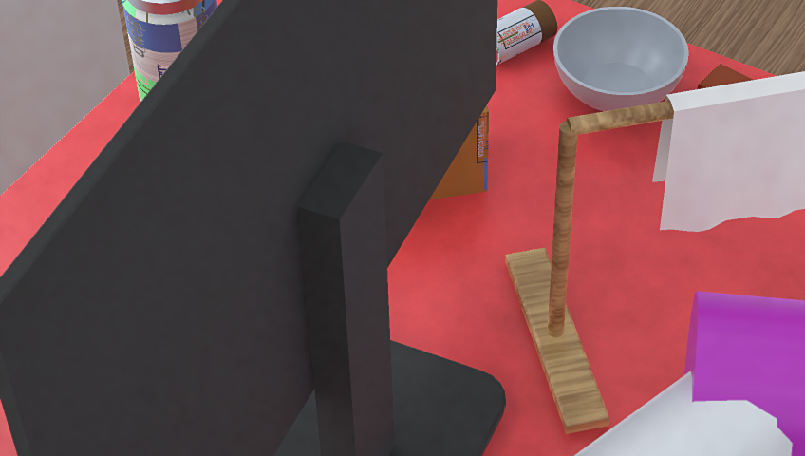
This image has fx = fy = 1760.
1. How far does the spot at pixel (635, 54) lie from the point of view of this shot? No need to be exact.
5 ft
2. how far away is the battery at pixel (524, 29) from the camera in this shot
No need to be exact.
5 ft
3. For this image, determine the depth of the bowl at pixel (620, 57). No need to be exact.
5 ft
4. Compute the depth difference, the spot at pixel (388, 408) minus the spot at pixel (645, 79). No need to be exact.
-1 ft
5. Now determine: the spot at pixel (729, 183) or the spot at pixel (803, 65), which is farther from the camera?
The spot at pixel (803, 65)
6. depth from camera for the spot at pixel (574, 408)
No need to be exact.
4 ft
